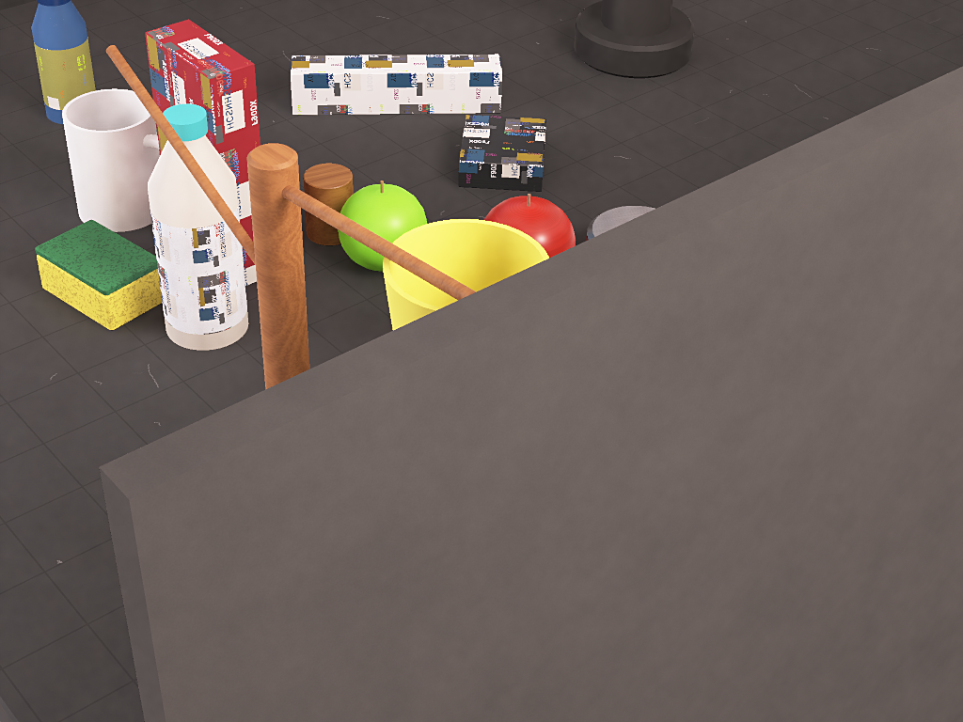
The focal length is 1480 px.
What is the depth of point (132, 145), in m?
1.196
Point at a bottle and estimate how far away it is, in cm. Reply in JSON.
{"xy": [197, 241], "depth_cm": 105.5}
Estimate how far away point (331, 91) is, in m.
1.389
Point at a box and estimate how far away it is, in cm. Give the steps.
Position in the image: (396, 84)
Opposite edges: (292, 85), (501, 83)
Apparent size = √((501 − 292)² + (85 − 83)²) = 209 px
Physical size ≈ 19.7 cm
Depth = focal length × physical size ÷ apparent size = 1480 × 19.7 ÷ 209 = 139.5 cm
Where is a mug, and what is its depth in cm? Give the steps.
Position in the image: (111, 157)
Opposite edges: (103, 89), (127, 230)
Apparent size = √((127 − 103)² + (230 − 89)²) = 143 px
Physical size ≈ 11.9 cm
Depth = focal length × physical size ÷ apparent size = 1480 × 11.9 ÷ 143 = 123.2 cm
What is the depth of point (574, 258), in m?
0.595
